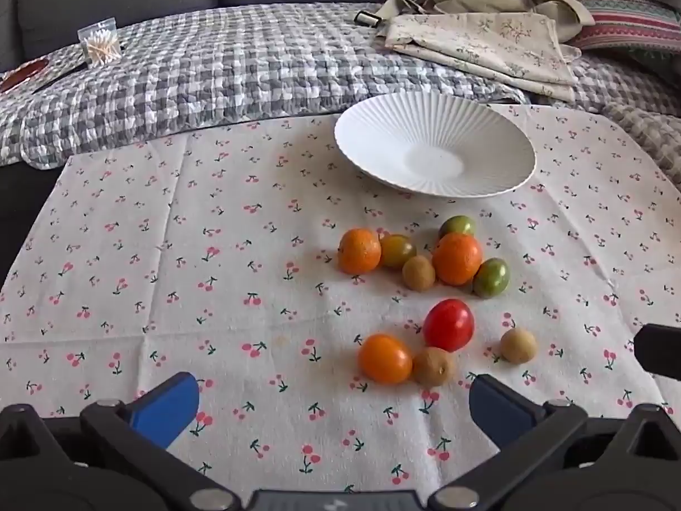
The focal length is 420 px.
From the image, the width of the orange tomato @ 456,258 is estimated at 0.037 metres.
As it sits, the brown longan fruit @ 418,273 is 0.021 metres tall.
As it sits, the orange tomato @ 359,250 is 0.031 metres tall.
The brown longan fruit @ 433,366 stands 0.020 metres high.
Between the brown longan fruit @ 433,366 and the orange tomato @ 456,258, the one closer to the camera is the brown longan fruit.
